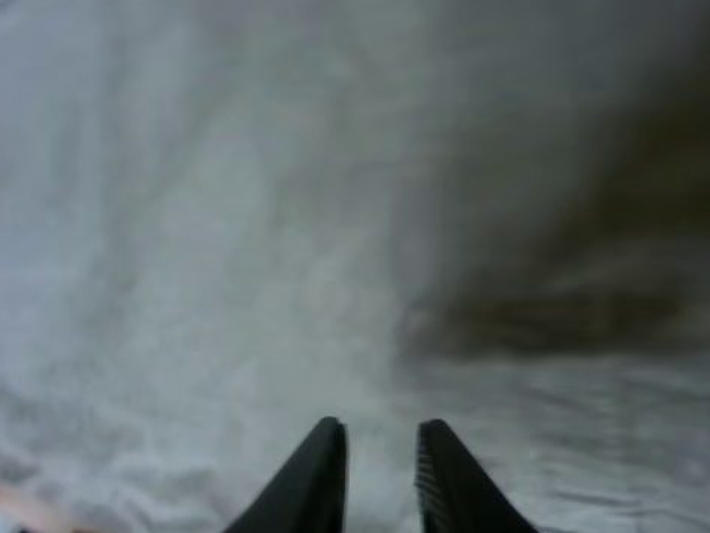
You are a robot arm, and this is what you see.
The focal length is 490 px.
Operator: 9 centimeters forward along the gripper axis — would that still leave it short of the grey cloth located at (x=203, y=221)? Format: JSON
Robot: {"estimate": false}
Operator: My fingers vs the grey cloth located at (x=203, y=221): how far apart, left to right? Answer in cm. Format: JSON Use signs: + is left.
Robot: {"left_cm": 5.0}
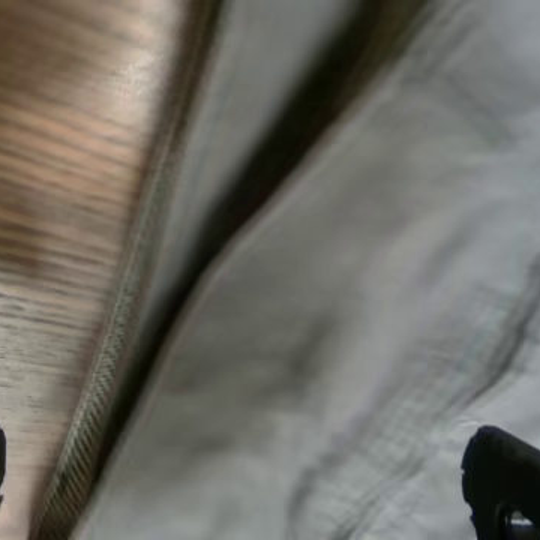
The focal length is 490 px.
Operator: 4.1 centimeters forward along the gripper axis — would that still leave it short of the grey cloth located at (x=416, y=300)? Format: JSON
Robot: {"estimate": true}
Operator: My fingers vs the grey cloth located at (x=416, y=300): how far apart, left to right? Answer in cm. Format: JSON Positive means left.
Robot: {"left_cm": -5.8}
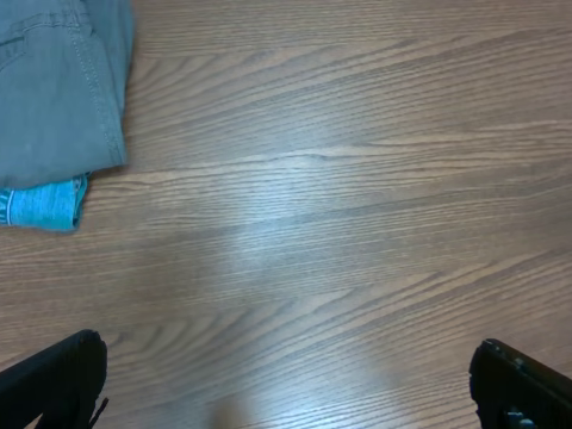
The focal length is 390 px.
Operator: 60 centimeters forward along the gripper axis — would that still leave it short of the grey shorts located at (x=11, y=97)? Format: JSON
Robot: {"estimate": false}
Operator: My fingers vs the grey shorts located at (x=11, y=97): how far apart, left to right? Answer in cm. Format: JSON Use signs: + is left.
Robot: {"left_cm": 22.9}
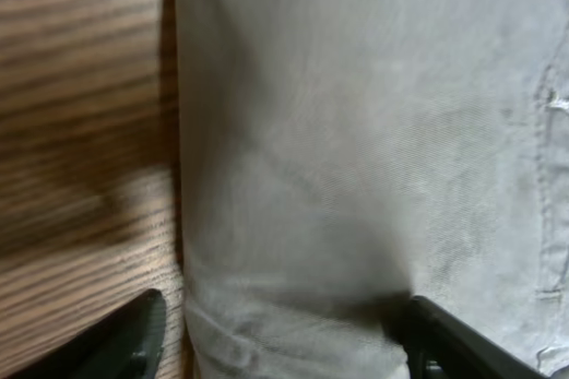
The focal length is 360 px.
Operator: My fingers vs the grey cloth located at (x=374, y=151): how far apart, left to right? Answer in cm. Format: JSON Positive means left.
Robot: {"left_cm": -2.8}
